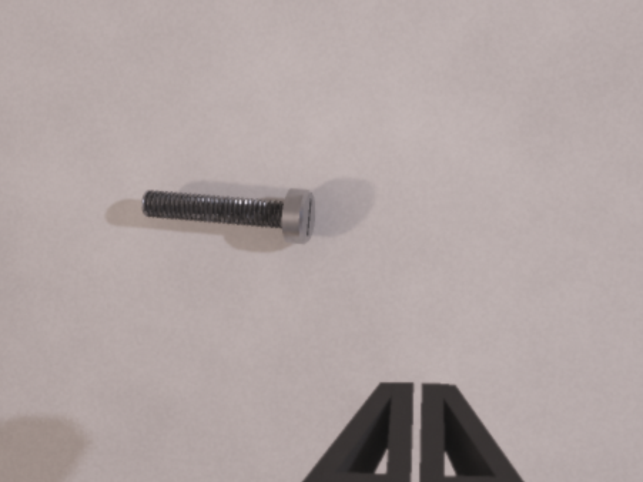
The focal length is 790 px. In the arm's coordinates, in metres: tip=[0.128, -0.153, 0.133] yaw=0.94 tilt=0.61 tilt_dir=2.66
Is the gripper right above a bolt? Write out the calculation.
Bolt: at (238, 211)
Going straight down, the gripper lands at: (447, 364)
Error right in the image: about -0.036 m
Error up in the image: about 0.026 m
Image right, in the arm's axes = (cos(yaw), sin(yaw)) = (cos(0.94), sin(0.94)) = (0.590, 0.808)
Image up, in the arm's axes = (-sin(yaw), cos(yaw)) = (-0.808, 0.590)
Move = error right * image right + error up * image up = -0.036 * (0.590, 0.808) + 0.026 * (-0.808, 0.590) = (-0.042, -0.014) m
Target = tip + move = (0.128, -0.153) + (-0.042, -0.014) = (0.086, -0.167) m
Length of the move = sqrt((-0.042)^2 + (-0.014)^2) = 0.044 m
Lined up (within 0.02 m)? 0.044 >= 0.02, so no
